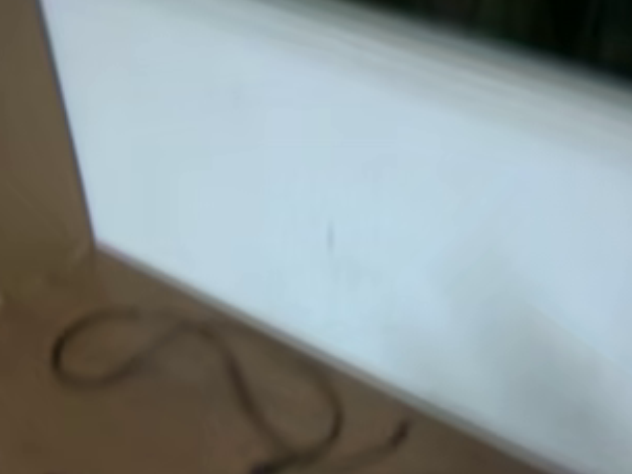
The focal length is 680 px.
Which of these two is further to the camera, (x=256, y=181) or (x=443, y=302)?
(x=256, y=181)

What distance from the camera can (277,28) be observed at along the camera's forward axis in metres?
0.593

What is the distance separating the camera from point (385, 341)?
2.322 ft

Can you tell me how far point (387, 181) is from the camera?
0.598m

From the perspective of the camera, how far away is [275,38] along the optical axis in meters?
0.591

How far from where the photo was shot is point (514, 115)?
0.500 metres

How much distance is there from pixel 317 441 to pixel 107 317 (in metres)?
0.300

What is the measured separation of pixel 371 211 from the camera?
2.056 feet

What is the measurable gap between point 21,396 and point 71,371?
52mm

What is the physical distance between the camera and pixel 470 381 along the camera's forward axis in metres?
0.668

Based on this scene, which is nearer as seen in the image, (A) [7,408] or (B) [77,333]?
(A) [7,408]

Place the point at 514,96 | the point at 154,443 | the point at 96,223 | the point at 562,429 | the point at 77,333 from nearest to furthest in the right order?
the point at 514,96 < the point at 562,429 < the point at 154,443 < the point at 77,333 < the point at 96,223

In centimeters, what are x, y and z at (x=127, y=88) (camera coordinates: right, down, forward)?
(-18.9, -15.0, 72.8)

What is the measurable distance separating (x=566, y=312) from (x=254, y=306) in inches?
14.81

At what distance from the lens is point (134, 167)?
792 millimetres

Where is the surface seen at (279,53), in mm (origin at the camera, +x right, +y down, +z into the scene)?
(-29, -156, 594)

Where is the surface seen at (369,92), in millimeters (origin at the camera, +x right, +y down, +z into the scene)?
(45, -118, 563)

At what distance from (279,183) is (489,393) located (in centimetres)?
29.7

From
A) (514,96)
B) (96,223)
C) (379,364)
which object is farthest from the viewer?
(96,223)

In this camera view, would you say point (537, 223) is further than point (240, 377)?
No

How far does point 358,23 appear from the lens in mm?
576

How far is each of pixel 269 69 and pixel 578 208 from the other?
0.292m

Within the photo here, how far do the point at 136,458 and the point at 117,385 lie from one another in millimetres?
96
